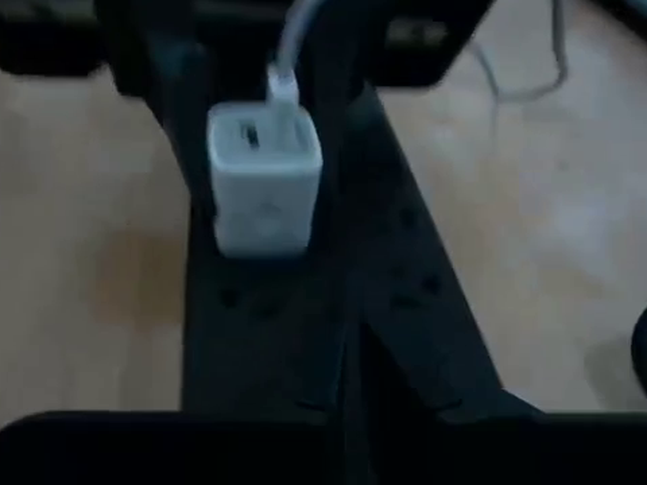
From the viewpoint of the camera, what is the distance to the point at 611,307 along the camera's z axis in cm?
19.1

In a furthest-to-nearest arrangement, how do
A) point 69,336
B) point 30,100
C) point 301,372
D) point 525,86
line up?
1. point 525,86
2. point 30,100
3. point 69,336
4. point 301,372

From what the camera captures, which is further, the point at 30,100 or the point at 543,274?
the point at 30,100

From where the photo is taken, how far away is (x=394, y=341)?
0.264ft

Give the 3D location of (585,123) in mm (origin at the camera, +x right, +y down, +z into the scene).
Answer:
(171, -78, 289)

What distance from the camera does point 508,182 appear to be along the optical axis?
9.54 inches

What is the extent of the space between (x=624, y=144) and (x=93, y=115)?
321mm

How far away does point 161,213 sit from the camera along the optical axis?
0.656 feet

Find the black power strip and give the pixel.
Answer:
(237,334)

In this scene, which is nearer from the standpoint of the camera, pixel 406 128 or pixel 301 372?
pixel 301 372

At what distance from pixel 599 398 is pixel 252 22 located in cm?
18.4

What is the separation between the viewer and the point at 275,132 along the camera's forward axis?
0.112 m

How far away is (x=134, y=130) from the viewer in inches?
9.34

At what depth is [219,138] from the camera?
0.109 meters

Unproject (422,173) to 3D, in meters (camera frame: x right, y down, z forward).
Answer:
(0.053, -0.038, 0.238)

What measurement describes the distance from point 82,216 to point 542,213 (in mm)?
225

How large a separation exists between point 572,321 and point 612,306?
0.024 metres

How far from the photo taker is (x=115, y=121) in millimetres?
240
